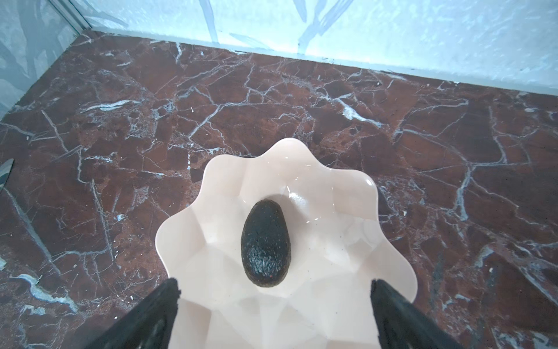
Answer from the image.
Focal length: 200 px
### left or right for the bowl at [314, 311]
right

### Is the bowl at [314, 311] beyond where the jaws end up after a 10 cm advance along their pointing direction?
Nope.

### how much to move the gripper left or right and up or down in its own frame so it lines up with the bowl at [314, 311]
4.9 cm right, 13.5 cm down.

